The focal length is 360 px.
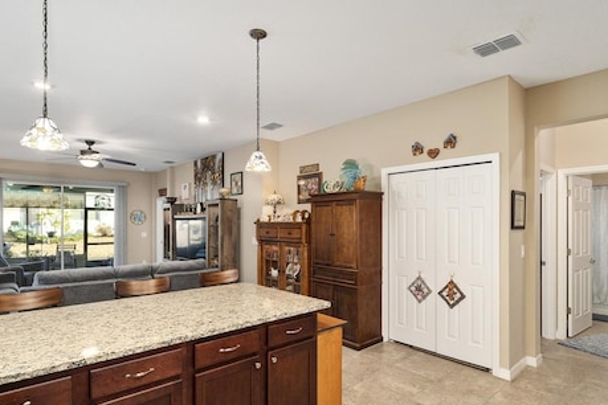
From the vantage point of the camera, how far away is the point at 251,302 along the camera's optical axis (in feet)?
8.08

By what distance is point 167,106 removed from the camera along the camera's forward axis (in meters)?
4.41

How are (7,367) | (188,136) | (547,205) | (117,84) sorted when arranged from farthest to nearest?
(188,136) → (547,205) → (117,84) → (7,367)

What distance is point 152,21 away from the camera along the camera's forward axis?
8.48 ft

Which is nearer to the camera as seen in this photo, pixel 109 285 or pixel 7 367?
pixel 7 367

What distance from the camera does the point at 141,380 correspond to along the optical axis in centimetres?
164

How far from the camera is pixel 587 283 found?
4.94m

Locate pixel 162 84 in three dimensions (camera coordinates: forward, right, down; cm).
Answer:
(371, -142, -117)

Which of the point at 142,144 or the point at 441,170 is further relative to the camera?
the point at 142,144

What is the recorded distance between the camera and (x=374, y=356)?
12.8ft

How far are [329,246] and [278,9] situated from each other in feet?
9.12

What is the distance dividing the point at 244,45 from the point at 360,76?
3.87 feet

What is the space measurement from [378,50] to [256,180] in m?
3.50

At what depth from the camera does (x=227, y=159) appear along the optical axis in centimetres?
693

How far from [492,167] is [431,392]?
7.19 ft

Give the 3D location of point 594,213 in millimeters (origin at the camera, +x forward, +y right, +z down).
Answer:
(5726, 4597, 195)

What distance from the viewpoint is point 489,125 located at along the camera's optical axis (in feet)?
11.8

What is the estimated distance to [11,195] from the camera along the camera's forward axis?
784 centimetres

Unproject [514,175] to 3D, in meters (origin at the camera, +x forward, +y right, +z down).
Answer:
(3.56, 2.06, -0.25)

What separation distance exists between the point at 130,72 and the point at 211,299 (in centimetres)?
229

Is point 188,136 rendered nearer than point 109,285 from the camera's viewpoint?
No

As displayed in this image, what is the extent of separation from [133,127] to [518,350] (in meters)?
5.60

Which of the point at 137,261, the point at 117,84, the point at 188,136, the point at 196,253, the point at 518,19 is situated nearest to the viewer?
the point at 518,19
